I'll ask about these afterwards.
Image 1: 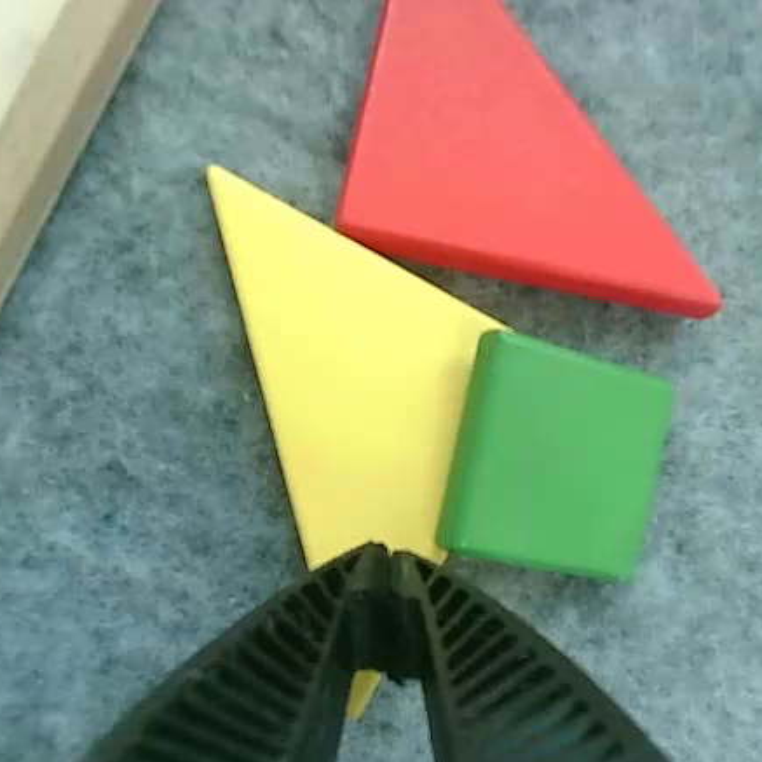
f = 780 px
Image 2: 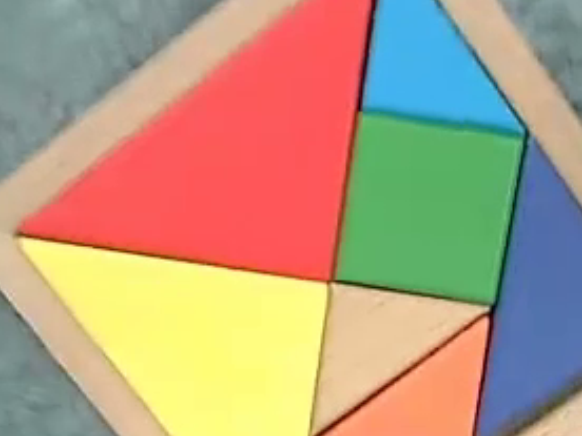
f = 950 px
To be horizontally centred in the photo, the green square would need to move left.
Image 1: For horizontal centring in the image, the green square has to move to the left.
